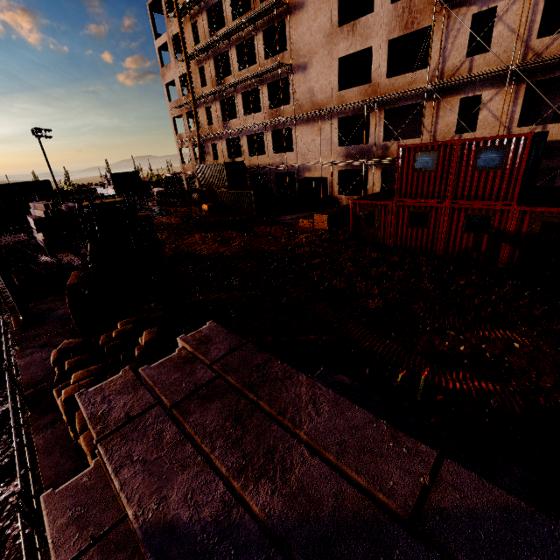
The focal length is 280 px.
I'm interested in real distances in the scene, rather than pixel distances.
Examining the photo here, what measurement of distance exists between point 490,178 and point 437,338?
7.70 meters

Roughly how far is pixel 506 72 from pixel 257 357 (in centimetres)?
2107

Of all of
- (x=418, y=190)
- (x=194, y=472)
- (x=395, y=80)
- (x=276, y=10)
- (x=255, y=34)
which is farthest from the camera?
(x=255, y=34)

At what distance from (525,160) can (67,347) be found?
15.8 m

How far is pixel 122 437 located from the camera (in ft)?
8.24

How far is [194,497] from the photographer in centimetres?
201

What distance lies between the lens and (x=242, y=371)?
316 centimetres

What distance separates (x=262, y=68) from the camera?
24562 millimetres

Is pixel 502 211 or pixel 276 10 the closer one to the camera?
pixel 502 211

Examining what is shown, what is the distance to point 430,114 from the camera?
18.6 meters

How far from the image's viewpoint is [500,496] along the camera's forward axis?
185cm

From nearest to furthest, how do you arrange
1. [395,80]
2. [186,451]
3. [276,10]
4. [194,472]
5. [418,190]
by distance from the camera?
[194,472], [186,451], [418,190], [395,80], [276,10]

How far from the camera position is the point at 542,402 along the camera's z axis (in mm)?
5883

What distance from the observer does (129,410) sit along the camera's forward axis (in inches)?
110

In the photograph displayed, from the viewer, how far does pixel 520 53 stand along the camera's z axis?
14773 millimetres

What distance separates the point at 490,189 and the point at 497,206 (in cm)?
74

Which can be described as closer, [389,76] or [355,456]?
[355,456]

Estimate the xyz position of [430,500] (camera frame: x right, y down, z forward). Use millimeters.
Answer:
(1006, 1467, 1866)

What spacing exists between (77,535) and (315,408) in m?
2.41

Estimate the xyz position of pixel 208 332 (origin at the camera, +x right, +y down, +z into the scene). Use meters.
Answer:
(-1.01, 0.75, 3.95)

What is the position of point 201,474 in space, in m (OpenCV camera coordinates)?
(-0.60, 1.50, 2.15)

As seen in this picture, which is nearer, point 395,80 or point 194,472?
point 194,472

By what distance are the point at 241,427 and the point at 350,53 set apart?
2639 cm
